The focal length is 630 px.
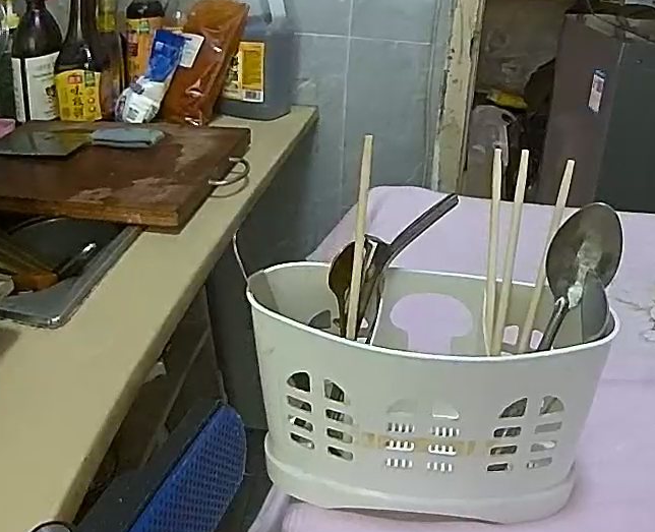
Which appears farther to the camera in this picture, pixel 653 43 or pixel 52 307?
pixel 653 43

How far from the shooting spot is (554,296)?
1.066 ft

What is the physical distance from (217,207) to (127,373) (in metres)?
0.278

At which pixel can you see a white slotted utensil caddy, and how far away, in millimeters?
[426, 416], 300 millimeters

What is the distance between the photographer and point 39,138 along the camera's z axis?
0.796 meters

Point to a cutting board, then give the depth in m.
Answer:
[96, 177], 0.681 m

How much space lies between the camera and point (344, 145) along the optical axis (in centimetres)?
105.5

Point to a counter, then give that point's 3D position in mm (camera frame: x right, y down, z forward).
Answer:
(35, 416), at (-211, 104, 398)

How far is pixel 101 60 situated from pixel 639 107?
3.665 ft

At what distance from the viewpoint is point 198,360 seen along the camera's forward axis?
1120 mm

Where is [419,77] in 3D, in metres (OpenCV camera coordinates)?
(0.142, -0.305, 0.981)

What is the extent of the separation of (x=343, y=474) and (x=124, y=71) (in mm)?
850

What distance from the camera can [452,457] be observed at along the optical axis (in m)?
0.313

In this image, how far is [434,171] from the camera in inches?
41.65

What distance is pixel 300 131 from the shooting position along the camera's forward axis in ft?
3.038

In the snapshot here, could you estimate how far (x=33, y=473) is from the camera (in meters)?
0.356

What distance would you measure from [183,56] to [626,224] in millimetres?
666

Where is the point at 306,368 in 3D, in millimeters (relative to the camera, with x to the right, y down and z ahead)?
(-11, 50, 308)

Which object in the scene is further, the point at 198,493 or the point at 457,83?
the point at 457,83

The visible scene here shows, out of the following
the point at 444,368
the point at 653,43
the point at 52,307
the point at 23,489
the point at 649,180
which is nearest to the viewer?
the point at 444,368
